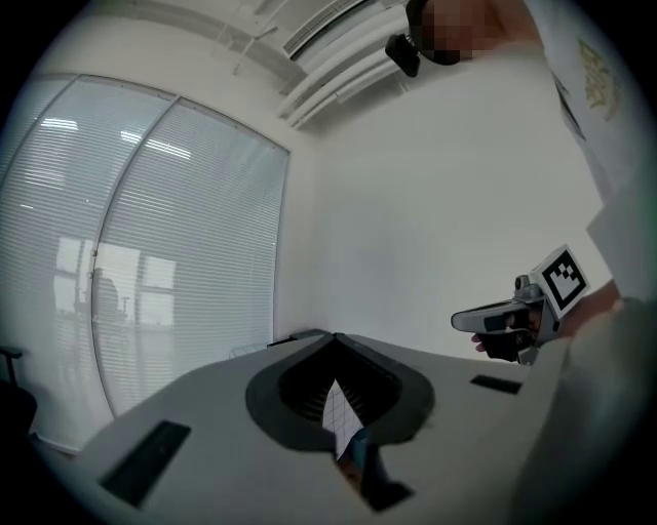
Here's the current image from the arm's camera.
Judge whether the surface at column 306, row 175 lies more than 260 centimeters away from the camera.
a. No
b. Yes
a. No
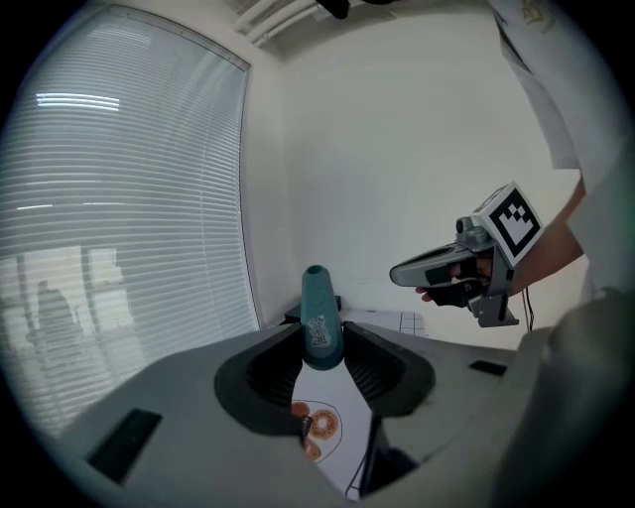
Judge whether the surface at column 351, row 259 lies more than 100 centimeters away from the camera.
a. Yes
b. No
b. No
